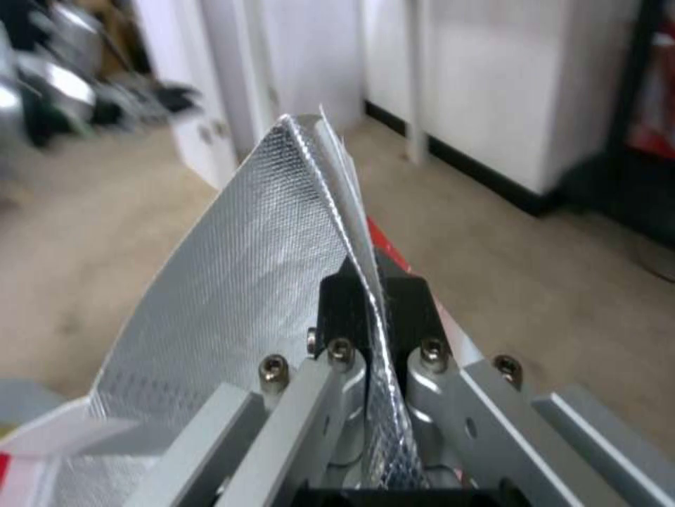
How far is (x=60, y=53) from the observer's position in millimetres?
339

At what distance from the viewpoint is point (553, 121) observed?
0.824 m

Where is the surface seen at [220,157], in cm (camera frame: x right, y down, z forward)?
(-42.8, -26.2, 121.3)

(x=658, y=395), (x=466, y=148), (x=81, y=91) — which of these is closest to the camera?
(x=81, y=91)

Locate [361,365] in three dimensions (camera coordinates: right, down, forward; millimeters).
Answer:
(6, 23, 94)

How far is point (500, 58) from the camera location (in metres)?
0.911

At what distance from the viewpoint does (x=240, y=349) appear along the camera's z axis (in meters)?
0.171

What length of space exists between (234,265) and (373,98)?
142.2cm

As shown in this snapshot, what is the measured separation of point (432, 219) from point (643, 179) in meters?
0.502

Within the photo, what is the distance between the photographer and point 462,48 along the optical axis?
101.8 cm

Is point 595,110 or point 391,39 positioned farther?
point 391,39

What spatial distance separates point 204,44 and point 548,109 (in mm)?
972

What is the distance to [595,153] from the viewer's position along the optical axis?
34.01 inches

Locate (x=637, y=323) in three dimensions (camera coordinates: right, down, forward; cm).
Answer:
(57.8, 9.9, 66.1)

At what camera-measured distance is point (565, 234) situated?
0.859 meters

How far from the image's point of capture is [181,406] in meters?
0.167

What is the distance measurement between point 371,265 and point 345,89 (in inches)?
55.05

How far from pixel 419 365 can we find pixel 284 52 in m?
1.330

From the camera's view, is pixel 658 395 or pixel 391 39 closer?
pixel 658 395

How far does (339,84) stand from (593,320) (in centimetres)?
107.3

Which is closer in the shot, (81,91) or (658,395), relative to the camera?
(81,91)

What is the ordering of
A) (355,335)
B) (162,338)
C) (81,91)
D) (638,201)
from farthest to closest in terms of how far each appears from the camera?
1. (638,201)
2. (81,91)
3. (162,338)
4. (355,335)

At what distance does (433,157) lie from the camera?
124.4 cm
